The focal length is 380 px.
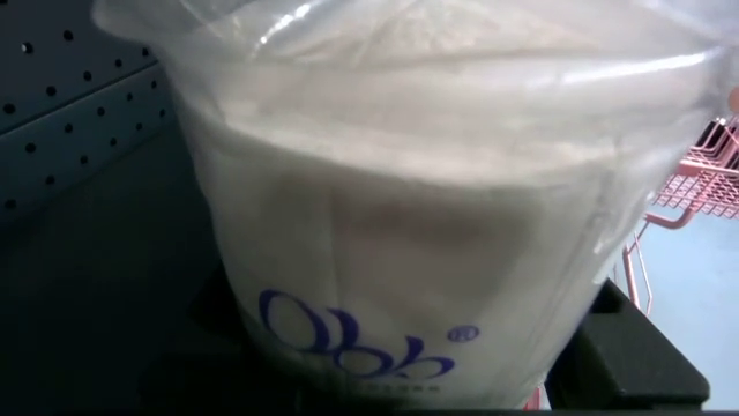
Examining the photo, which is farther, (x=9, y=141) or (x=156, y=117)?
(x=156, y=117)

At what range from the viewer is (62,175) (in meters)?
0.248

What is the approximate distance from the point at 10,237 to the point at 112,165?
0.076m

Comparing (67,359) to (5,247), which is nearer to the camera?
(67,359)

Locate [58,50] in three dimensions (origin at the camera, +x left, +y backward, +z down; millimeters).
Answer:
(191, -228, -98)

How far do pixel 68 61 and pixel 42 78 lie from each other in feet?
0.062

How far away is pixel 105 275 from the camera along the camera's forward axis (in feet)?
0.711

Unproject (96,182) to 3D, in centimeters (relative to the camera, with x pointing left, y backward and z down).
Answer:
(19.2, -26.2, -2.1)

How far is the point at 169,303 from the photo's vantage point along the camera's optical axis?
8.31 inches

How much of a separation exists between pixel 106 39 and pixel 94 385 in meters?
0.218

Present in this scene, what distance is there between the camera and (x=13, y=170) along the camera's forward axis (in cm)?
22.1

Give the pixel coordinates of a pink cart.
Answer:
(693,173)

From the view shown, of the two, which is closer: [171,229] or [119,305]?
[119,305]

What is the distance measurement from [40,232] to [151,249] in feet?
0.213

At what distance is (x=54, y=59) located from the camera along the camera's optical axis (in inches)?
8.97

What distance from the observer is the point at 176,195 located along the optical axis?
0.268 metres

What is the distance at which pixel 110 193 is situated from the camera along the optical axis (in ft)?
0.844

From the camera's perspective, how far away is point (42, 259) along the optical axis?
0.217 m
